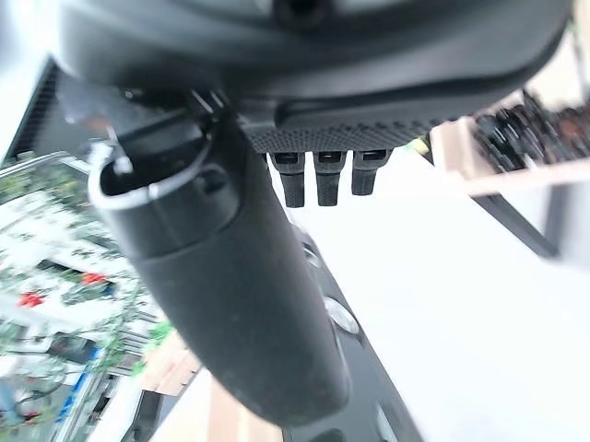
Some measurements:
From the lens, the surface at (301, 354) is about 8.0 cm away.
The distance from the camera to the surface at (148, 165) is 5.5 cm.
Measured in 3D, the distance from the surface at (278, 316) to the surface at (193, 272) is 2.6 cm.
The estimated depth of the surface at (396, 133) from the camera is 7.4 cm.
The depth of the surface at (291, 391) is 8.3 cm.
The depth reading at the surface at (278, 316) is 7.3 cm.
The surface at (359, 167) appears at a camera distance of 14.1 cm.
